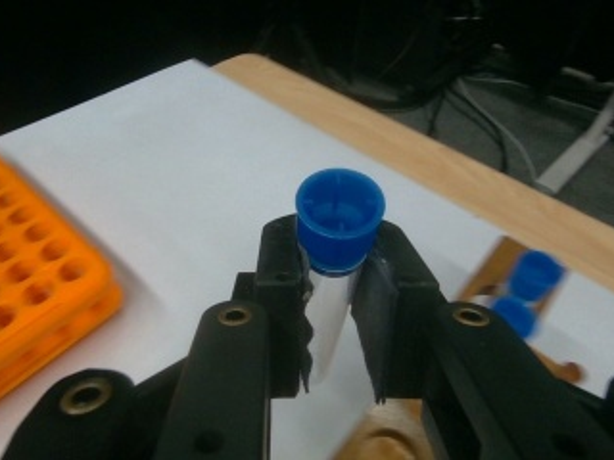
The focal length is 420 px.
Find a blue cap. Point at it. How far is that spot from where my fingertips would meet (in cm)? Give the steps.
Where the fingertips would meet: pixel (320, 254), depth: about 11.2 cm
Blue cap: pixel (340, 196), depth: about 8.2 cm
Ahead = object depth - fingertip depth = 8.2 - 11.2 = -3.0 cm
Right of the fingertips: about 0.2 cm
Down from the fingertips: about -1.3 cm
Straight-line distance = sqrt(ahead^2 + right^2 + down^2) = sqrt((-3.0)^2 + 0.2^2 + (-1.3)^2) = 3.3 cm
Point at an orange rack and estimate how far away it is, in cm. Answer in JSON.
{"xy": [0, 288], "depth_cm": 24.0}
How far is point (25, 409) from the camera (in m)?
0.242
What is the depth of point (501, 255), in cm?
21.4
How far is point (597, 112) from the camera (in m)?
1.617
